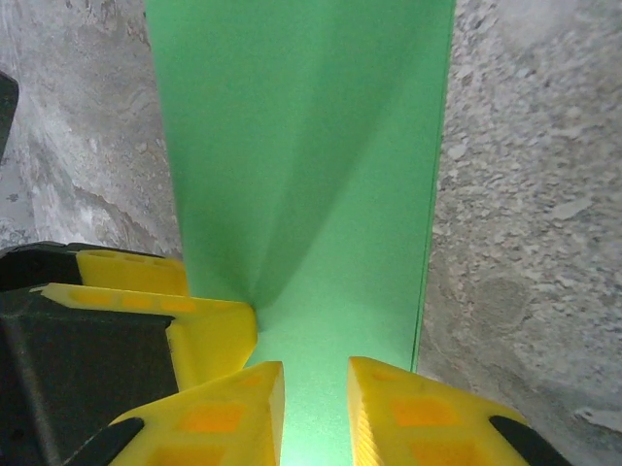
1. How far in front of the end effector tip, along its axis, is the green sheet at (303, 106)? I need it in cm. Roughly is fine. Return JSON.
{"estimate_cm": 4}
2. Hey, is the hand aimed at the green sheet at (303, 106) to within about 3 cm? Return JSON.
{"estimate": false}
